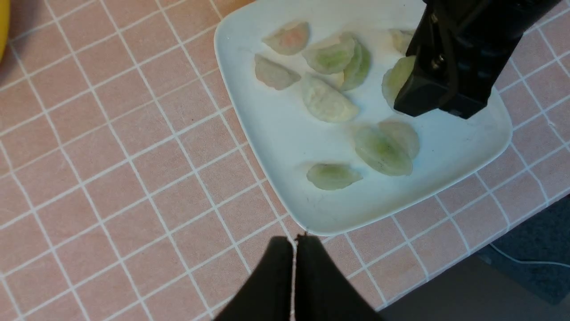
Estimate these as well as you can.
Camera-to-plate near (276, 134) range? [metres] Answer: 0.382 meters
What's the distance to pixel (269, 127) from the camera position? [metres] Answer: 0.382 meters
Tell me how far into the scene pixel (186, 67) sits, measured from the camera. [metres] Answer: 0.392 meters
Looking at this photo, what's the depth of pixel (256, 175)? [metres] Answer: 0.382 meters
